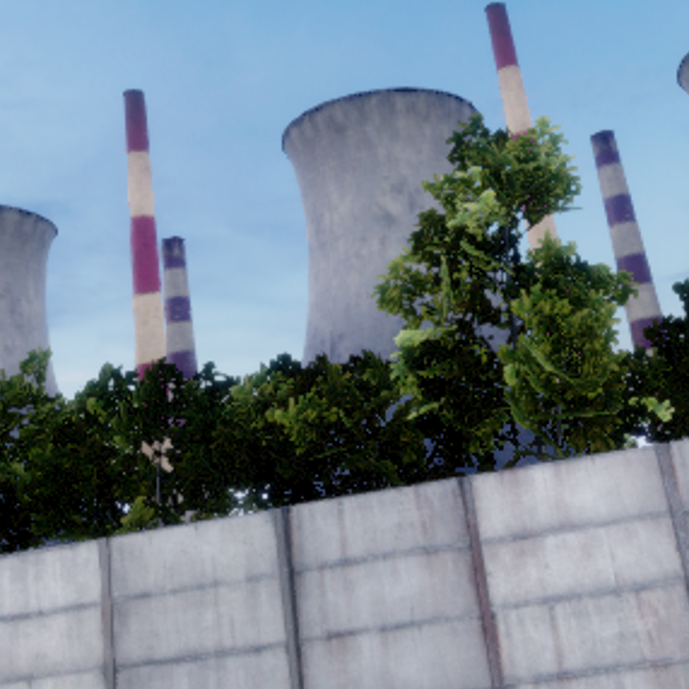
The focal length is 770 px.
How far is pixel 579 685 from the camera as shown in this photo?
35.8ft

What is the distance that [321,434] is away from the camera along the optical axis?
51.2 feet

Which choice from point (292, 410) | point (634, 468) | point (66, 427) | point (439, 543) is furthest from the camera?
point (66, 427)

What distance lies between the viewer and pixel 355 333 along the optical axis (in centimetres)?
8080

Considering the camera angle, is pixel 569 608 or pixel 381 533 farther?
pixel 381 533

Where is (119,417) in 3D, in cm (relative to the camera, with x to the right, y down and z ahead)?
(-466, 143, 1784)

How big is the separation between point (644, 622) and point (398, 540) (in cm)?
364

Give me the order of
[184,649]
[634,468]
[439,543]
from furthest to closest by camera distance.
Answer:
[184,649]
[439,543]
[634,468]

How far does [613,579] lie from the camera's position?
35.8 ft

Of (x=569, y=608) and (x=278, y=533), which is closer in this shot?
(x=569, y=608)

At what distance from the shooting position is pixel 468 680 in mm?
11398

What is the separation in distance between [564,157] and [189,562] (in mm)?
9386

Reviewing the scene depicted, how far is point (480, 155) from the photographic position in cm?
1434

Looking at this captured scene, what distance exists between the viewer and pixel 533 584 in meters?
11.2

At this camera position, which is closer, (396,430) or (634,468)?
(634,468)

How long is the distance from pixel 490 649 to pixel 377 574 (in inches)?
75.7

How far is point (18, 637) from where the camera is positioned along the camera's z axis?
13579mm

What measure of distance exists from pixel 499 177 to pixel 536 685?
8.33m

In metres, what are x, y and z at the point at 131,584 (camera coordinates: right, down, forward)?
(-3.12, 3.56, 13.08)

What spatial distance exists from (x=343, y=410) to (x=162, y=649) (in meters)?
4.70

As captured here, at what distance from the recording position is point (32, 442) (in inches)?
853

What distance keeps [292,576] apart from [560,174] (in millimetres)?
8240

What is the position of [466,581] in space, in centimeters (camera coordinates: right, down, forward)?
(186, 336, 1159)
